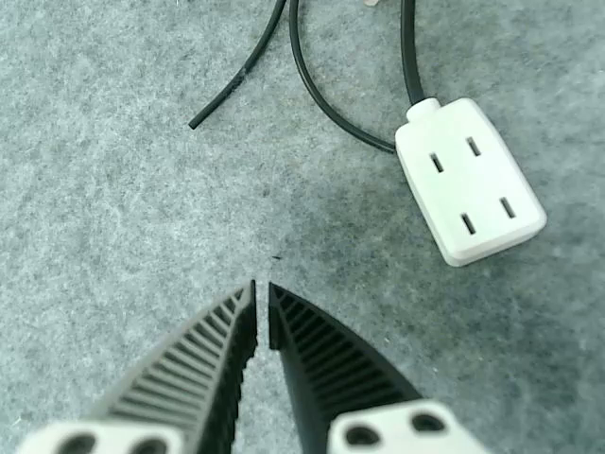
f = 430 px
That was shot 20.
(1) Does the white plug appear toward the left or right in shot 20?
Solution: Right.
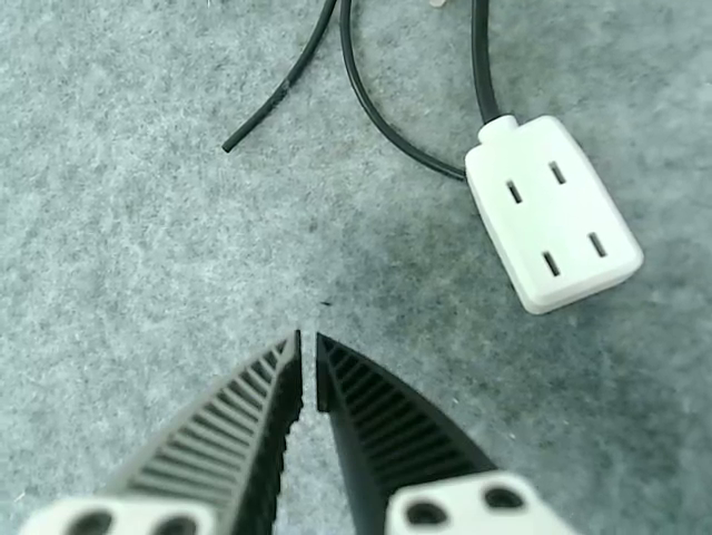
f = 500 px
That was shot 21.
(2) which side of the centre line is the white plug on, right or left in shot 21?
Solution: Right.
